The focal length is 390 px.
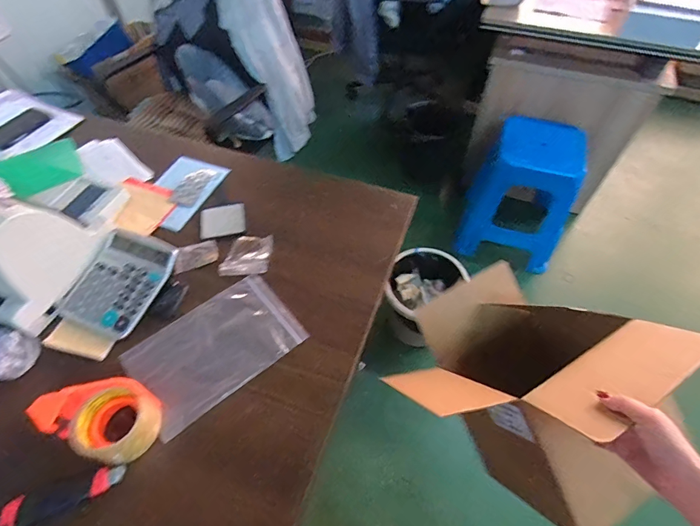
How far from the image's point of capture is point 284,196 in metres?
0.864

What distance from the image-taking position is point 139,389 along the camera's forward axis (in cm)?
56.2

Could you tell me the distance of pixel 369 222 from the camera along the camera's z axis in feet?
2.689

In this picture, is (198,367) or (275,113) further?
(275,113)

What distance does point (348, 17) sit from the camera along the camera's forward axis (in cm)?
193.1

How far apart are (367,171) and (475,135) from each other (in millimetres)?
613

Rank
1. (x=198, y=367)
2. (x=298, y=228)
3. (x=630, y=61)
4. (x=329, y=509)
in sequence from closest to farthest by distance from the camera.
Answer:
1. (x=198, y=367)
2. (x=298, y=228)
3. (x=329, y=509)
4. (x=630, y=61)

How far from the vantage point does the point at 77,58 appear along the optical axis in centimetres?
167.1

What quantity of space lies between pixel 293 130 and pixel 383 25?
89.1cm

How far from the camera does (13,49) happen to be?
1.616 metres

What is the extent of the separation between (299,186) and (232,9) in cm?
89.9

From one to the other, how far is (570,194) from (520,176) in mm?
189

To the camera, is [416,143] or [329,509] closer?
[329,509]

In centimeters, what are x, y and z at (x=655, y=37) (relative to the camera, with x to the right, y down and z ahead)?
(100.9, -74.5, 130.2)

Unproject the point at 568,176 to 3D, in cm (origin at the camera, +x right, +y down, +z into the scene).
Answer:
(75.0, -29.6, 135.1)

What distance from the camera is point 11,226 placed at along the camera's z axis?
23.38 inches

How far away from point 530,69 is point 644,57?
429mm

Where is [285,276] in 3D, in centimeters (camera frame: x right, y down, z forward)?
(-12.0, 2.4, 73.6)

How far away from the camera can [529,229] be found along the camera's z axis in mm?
1672

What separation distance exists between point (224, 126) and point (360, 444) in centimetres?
121.9

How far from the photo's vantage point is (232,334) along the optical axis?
26.07 inches

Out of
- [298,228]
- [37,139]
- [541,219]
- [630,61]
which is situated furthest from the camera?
[541,219]
